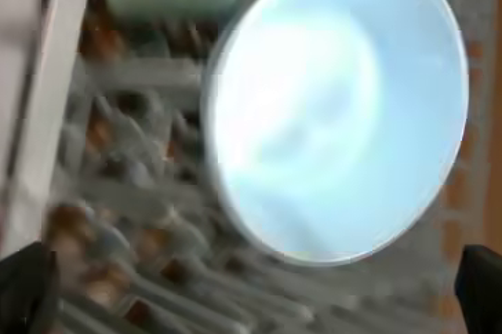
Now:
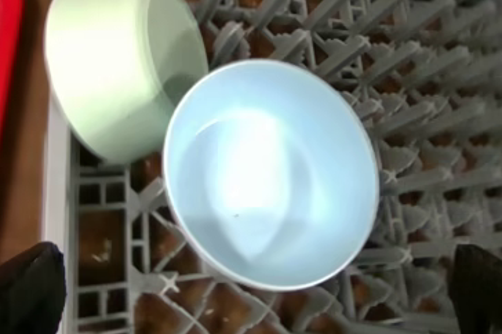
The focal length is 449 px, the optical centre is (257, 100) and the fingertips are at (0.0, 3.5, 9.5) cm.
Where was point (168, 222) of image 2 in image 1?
[123, 114]
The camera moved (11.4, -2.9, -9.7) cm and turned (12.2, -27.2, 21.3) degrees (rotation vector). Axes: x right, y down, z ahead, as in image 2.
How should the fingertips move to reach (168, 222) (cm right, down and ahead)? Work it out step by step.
In image 1: (123, 114)
Lens distortion: small
Without the rotation = (123, 114) rotated by (-12.2, 27.2, -21.3) degrees = (369, 219)
Shift in x = 369 - 168 = 201 px
Pixels from centre = 369 - 257 = 112 px
Depth = (focal length * move right - pixels from centre * move ahead) / shift = (449 * 11.4 - 112 * (-9.7)) / 201 = (5118.6 - (-1086.4)) / 201 = 6205 / 201 = 30.9 cm
Right of the camera = (x - centre x) * depth / focal length = (168 - 257) * 30.9 / 449 = -6.1 cm
Down from the camera = (y - centre y) * depth / focal length = (222 - 100) * 30.9 / 449 = 8.4 cm
Offset = (right, down, depth) - fingertips = (-6.1, 8.4, 30.9) - (0.0, 3.5, 9.5) = (-6.1, 4.9, 21.4) cm
Would the fingertips close on that exact spot? no
